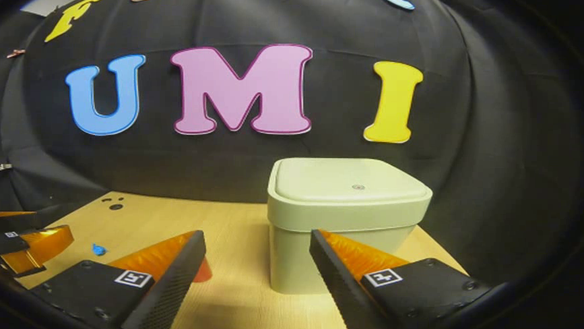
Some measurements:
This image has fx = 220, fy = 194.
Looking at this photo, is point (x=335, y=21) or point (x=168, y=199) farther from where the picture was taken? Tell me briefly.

Point (x=168, y=199) is farther.

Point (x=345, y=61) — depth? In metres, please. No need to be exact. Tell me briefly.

About 0.49 m from the camera.

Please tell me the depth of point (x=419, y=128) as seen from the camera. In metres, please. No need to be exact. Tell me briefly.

Somewhere near 0.60 m.

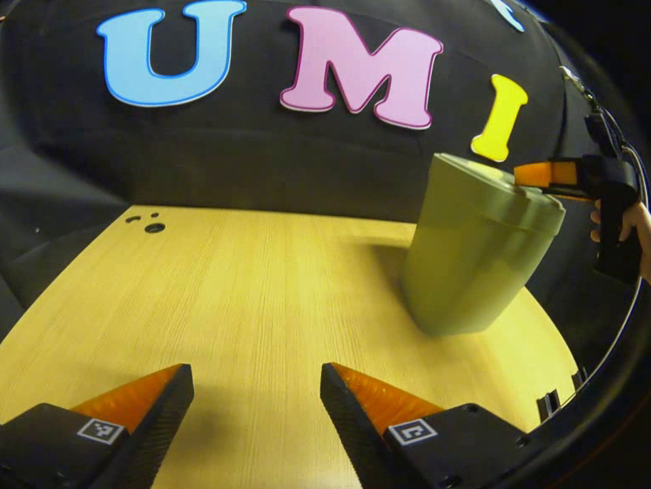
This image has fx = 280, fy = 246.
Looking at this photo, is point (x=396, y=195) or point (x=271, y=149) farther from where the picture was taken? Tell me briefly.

Point (x=396, y=195) is farther.

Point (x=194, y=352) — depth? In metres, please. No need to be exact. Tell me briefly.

About 0.32 m from the camera.

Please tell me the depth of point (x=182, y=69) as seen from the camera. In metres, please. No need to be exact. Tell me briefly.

Somewhere near 0.39 m.

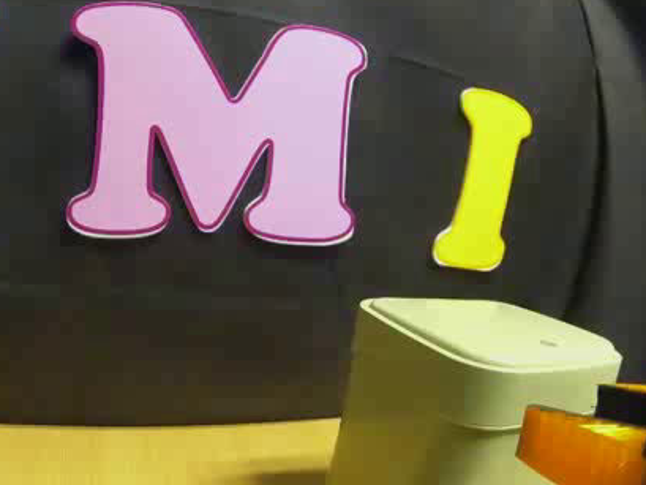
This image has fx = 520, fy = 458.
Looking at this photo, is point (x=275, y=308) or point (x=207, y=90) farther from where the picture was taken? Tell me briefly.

Point (x=275, y=308) is farther.

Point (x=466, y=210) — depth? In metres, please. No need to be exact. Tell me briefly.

About 0.74 m from the camera.

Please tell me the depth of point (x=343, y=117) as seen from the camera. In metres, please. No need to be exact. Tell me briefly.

Somewhere near 0.63 m.

